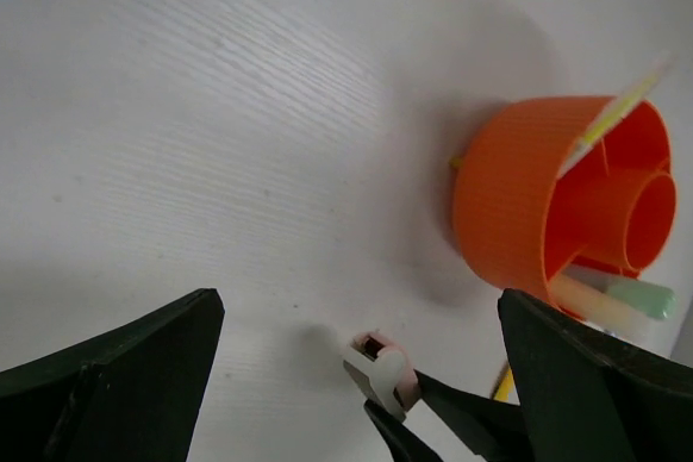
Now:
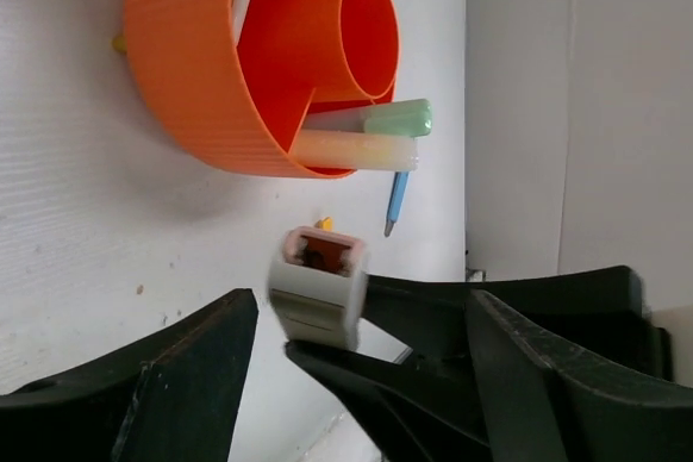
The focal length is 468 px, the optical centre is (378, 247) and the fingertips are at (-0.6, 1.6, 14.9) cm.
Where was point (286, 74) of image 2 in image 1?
[570, 226]
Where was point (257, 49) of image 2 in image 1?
[562, 202]
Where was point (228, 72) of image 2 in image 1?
[535, 208]
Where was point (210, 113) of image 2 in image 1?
[503, 230]
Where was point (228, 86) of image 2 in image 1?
[529, 217]
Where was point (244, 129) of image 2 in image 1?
[523, 251]
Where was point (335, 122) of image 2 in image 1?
[586, 276]
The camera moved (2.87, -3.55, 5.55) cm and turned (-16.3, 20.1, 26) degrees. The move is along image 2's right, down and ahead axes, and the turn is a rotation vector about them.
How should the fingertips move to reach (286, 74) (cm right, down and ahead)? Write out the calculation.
Same point in image 1: (570, 226)
Lens distortion: small
With the camera's turn undone = (570, 226) rotated by (16.3, -20.1, -26) degrees = (349, 49)
Disparity in x = 349 − 286 = 63 px
Pixels from centre = 349 − 378 = -29 px
Depth = (focal length × move right − pixels from centre × move ahead) / disparity = (468 × 2.87 − (-29) × 5.55) / 63 = (1343.16 − (-160.95)) / 63 = 1504.11 / 63 = 23.9 cm
Right of the camera = (x − centre x) × depth / focal length = (286 − 378) × 23.9 / 468 = -4.7 cm
Down from the camera = (y − centre y) × depth / focal length = (74 − 247) × 23.9 / 468 = -8.8 cm
From the fingertips = (right, down, depth) − fingertips = (-4.7, -8.8, 23.9) − (-0.6, 1.6, 14.9) = (-4.1, -10.4, 9.0) cm
Between the fingers? no
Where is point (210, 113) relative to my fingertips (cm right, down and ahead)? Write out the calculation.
Same point in image 1: (503, 230)
Lens distortion: small
With the camera's turn undone = (503, 230) rotated by (16.3, -20.1, -26) degrees = (291, 78)
Disparity in x = 291 − 210 = 81 px
Pixels from centre = 291 − 378 = -87 px
Depth = (focal length × move right − pixels from centre × move ahead) / disparity = (468 × 2.87 − (-87) × 5.55) / 81 = (1343.16 − (-482.85)) / 81 = 1826.01 / 81 = 22.5 cm
Right of the camera = (x − centre x) × depth / focal length = (210 − 378) × 22.5 / 468 = -8.1 cm
Down from the camera = (y − centre y) × depth / focal length = (113 − 247) × 22.5 / 468 = -6.4 cm
From the fingertips = (right, down, depth) − fingertips = (-8.1, -6.4, 22.5) − (-0.6, 1.6, 14.9) = (-7.5, -8.0, 7.6) cm
Between the fingers? no
